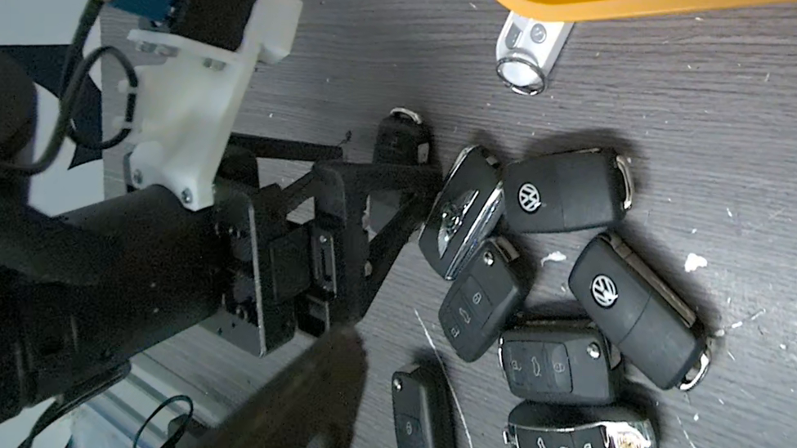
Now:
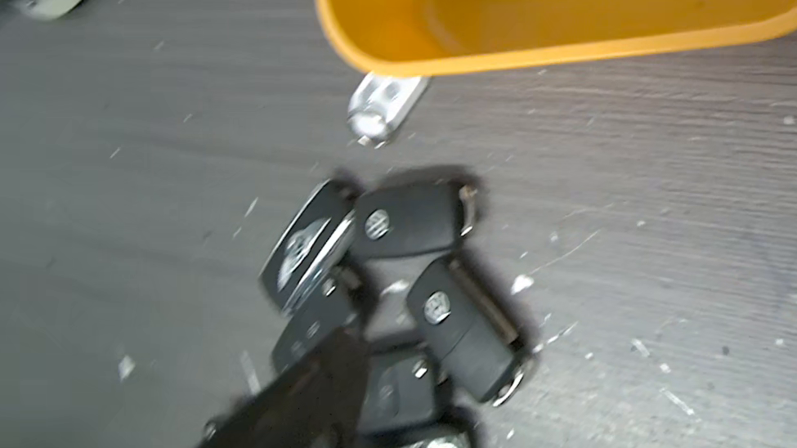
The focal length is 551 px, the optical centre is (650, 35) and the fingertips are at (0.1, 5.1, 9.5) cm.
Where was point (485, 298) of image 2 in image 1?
[654, 277]
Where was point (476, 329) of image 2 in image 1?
[651, 310]
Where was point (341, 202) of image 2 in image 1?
[489, 170]
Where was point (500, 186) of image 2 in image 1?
[659, 154]
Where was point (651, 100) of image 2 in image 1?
out of view
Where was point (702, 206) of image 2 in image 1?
out of view
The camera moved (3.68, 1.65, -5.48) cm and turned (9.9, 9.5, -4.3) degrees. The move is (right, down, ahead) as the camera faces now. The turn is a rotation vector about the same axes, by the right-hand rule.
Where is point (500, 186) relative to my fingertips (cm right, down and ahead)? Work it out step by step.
Match in image 1: (659, 154)
Lens distortion: small
Without the rotation = (659, 154) rotated by (-9.9, -9.5, 4.3) degrees = (551, 258)
Parallax in y = 258 - 186 = 72 px
Pixels from centre = 258 - 35 = 223 px
Depth = (focal length · move down - pixels from centre · move ahead) / parallax = (551 · 1.65 - 223 · (-5.48)) / 72 = (909.15 - (-1222.04)) / 72 = 2131.19 / 72 = 29.6 cm
Right of the camera ≈ -8.0 cm
Down from the camera ≈ 7.6 cm
From the fingertips = (right, down, depth) - fingertips = (-8.0, 7.6, 29.6) - (0.1, 5.1, 9.5) = (-8.1, 2.5, 20.1) cm
Is that point where the fingertips would close? no
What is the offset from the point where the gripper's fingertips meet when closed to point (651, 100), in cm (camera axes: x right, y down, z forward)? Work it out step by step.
Match in image 1: out of view, so can't triangulate
Estimated depth ≈ 26.8 cm
Right of the camera ≈ 0.1 cm
Down from the camera ≈ 3.0 cm
From the fingertips = (right, down, depth) - fingertips = (0.1, 3.0, 26.8) - (0.1, 5.1, 9.5) = (0.0, -2.1, 17.3) cm
Is that point where the fingertips would close? no
